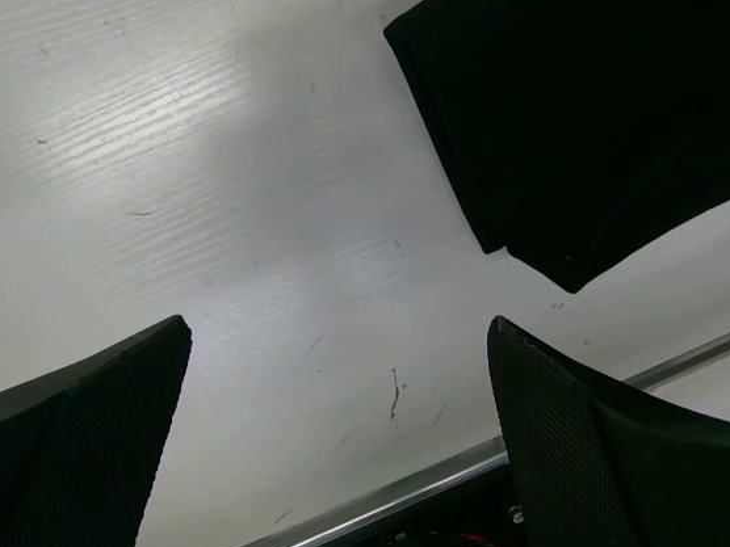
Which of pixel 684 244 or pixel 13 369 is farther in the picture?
pixel 684 244

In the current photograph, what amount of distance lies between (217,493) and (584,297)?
11.08 inches

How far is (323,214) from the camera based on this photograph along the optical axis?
0.968 ft

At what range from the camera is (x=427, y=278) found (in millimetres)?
321

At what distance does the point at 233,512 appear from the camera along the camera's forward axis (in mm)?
356

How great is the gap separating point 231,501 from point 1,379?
16.4cm

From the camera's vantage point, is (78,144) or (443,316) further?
(443,316)

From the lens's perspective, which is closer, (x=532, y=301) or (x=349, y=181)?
(x=349, y=181)

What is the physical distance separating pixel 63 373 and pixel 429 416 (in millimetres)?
290

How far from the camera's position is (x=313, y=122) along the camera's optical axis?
0.276 meters

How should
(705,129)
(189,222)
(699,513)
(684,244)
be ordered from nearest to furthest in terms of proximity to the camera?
(699,513), (189,222), (705,129), (684,244)

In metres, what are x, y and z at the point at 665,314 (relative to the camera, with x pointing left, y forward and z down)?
(-0.212, 0.366, 0.029)

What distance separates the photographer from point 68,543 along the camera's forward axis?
87 mm

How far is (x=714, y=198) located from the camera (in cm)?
33.7

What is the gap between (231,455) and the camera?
1.115ft

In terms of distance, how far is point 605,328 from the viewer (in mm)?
360

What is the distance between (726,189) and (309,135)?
272mm

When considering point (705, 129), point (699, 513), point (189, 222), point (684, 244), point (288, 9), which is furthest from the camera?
point (684, 244)

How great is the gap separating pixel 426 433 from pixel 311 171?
0.199 m

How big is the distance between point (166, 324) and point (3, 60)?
19.8cm

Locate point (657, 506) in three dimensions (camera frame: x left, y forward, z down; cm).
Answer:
(-3.6, 6.4, 2.9)

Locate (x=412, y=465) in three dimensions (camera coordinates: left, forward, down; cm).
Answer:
(-3.4, 37.1, 13.7)

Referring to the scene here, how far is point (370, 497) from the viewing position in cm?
37.4
